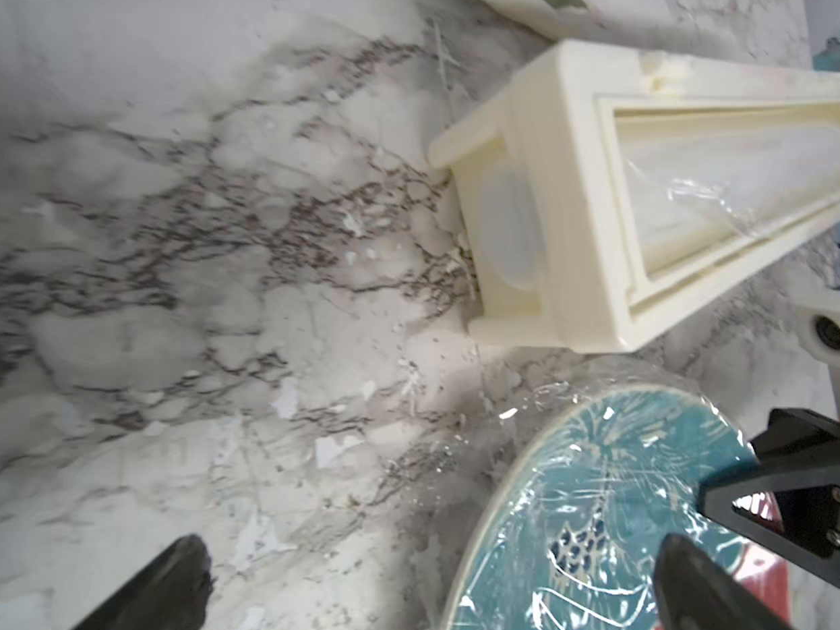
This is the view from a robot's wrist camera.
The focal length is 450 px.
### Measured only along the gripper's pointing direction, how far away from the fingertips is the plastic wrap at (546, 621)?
roughly 2.1 in

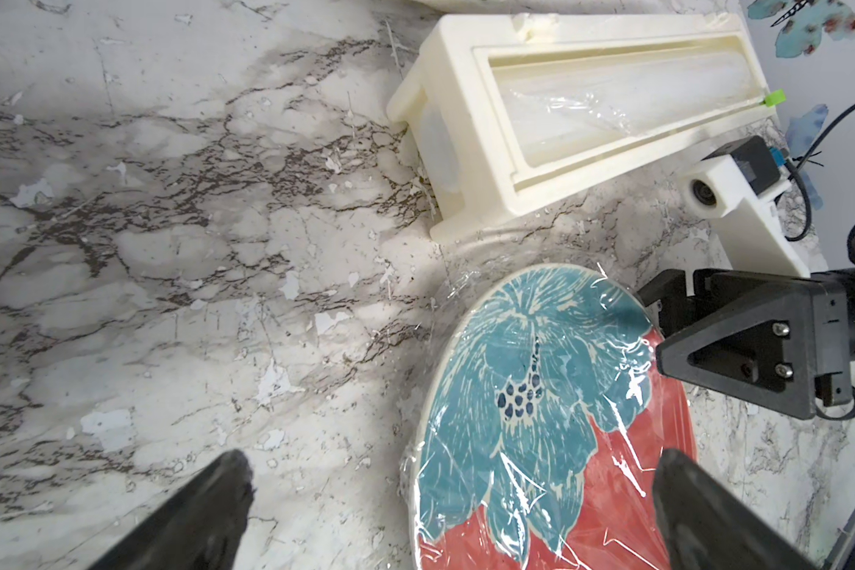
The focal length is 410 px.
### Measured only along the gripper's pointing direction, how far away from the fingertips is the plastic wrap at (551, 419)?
roughly 4.4 in

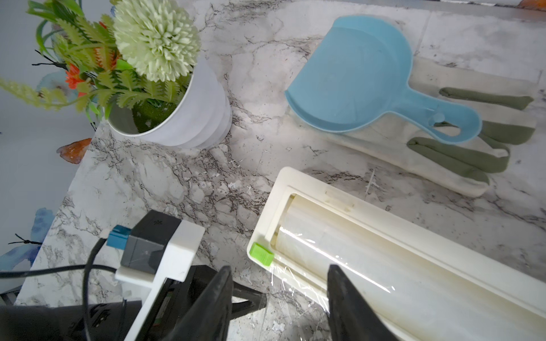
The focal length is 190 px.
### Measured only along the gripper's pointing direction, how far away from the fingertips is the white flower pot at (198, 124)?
roughly 6.3 in

